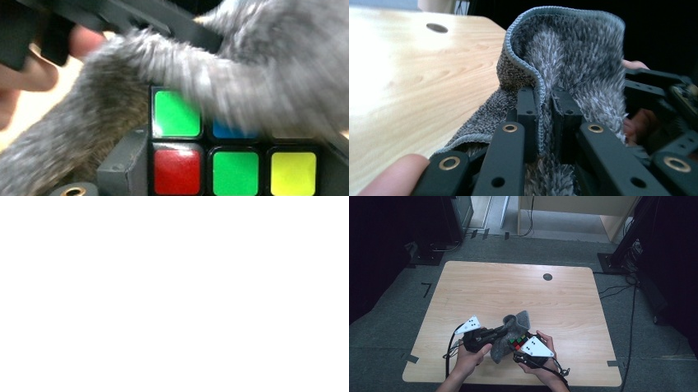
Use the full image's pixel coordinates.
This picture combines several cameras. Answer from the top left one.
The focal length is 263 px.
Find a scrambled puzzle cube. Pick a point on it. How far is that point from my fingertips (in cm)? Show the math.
Where the fingertips would meet: at (229, 141), depth ≈ 11.2 cm
Scrambled puzzle cube: at (234, 190), depth ≈ 8.5 cm
Ahead = object depth − fingertip depth = 8.5 − 11.2 = -2.7 cm
Right of the fingertips ≈ -0.1 cm
Down from the fingertips ≈ 1.5 cm
Total distance = √(ahead² + right² + down²) = √((-2.7)² + (-0.1)² + 1.5²) = 3.1 cm
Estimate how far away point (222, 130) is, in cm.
8.3
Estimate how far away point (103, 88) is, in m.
0.11
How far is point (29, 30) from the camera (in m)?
0.11
